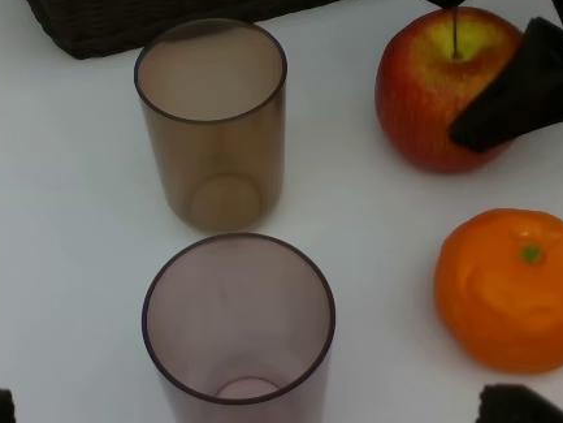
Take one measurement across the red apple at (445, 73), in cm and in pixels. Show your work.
Real size ≈ 8.4 cm
Endpoints: (432, 172), (455, 10)
Apparent size = √((455 - 432)² + (172 - 10)²) = 164 px
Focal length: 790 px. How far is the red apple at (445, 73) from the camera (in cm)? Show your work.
Distance from the camera = focal length · real size / apparent size = 790 · 8.4 / 164 = 40.5 cm
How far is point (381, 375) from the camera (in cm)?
36.9
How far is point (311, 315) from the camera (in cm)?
30.6
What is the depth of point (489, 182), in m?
0.433
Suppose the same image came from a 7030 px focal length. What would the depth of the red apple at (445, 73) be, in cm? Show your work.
Distance from the camera = focal length · real size / apparent size = 7030 · 8.4 / 164 = 360.1 cm
